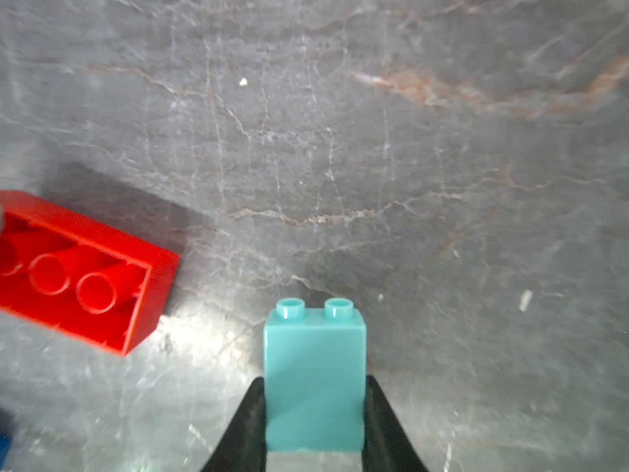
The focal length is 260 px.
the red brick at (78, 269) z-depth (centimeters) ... 9.2
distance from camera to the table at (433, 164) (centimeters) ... 10.7
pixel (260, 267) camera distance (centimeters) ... 11.0
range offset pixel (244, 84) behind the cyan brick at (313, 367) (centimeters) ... 2.1
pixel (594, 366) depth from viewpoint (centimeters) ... 11.7
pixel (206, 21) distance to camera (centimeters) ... 9.9
